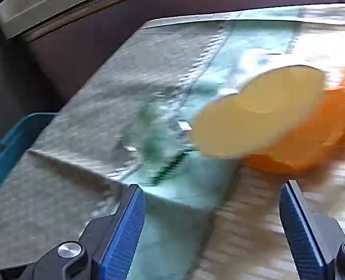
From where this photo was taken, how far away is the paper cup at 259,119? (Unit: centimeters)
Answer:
It's 17.3 cm away.
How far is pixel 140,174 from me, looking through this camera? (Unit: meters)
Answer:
Maybe 0.248 m.
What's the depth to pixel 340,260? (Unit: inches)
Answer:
2.8 in or so.
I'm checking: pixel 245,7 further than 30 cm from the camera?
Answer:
yes
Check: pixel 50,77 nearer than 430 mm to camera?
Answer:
no
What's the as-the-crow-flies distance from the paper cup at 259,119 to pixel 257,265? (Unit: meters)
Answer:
I get 0.086 m.
